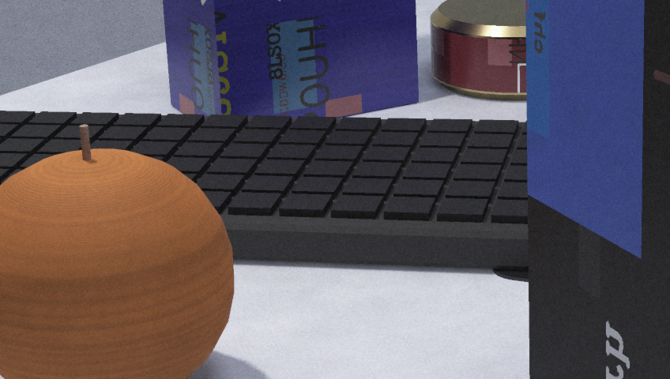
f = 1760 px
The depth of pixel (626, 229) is 392 mm.
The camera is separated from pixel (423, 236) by 611 mm.
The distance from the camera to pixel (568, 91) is 405 mm.
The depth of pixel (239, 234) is 625 mm.
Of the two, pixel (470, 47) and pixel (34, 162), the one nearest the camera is pixel (34, 162).
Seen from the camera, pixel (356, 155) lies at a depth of 683 mm.
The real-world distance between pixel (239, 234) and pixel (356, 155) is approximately 77 mm.
